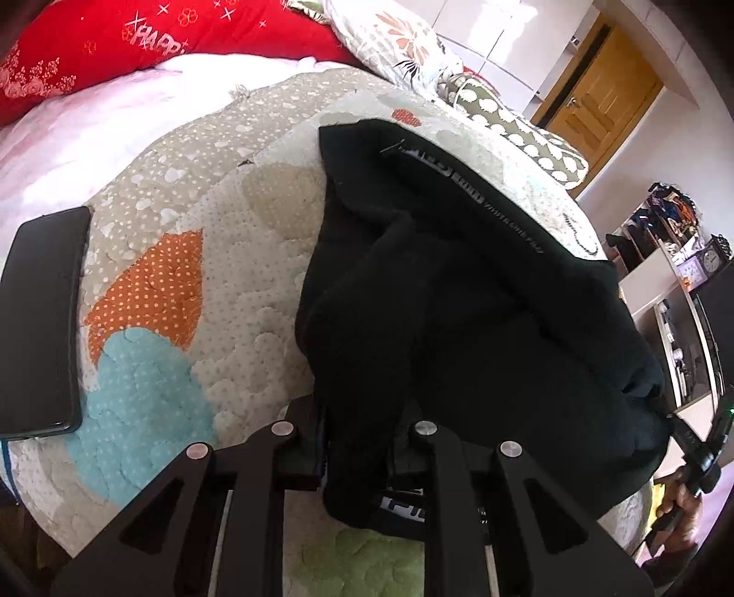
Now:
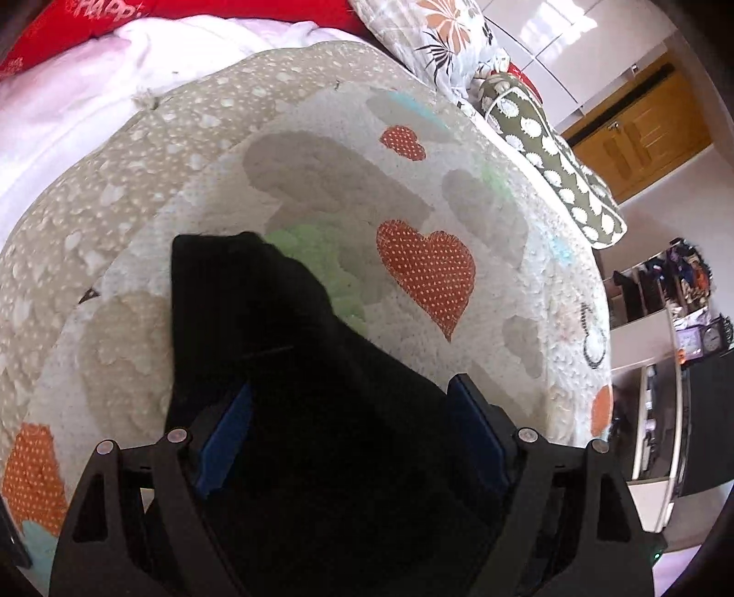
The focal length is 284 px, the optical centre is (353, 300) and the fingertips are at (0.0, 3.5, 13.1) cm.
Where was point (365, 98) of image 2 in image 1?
[375, 96]
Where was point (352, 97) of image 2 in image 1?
[367, 96]
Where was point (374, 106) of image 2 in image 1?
[381, 100]
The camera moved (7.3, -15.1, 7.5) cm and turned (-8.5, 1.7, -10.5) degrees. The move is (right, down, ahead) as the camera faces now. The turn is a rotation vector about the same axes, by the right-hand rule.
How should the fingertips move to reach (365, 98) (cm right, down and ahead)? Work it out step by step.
Same point in image 1: (375, 96)
Lens distortion: too large to triangulate
Depth by eye ~ 23.8 cm
Right of the camera ~ 1.3 cm
Down from the camera ~ -20.7 cm
From the fingertips = (right, down, depth) - fingertips = (1.3, -20.7, 23.8) - (0.0, 3.5, 13.1) = (1.3, -24.2, 10.7) cm
Would the fingertips close on that exact spot? no
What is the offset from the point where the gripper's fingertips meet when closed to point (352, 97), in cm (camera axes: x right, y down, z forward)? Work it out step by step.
Same point in image 1: (367, 96)
Lens distortion: too large to triangulate
Depth by eye ~ 23.0 cm
Right of the camera ~ 0.0 cm
Down from the camera ~ -20.2 cm
From the fingertips = (right, down, depth) - fingertips = (0.0, -20.2, 23.0) - (0.0, 3.5, 13.1) = (0.0, -23.7, 9.9) cm
Would the fingertips close on that exact spot? no
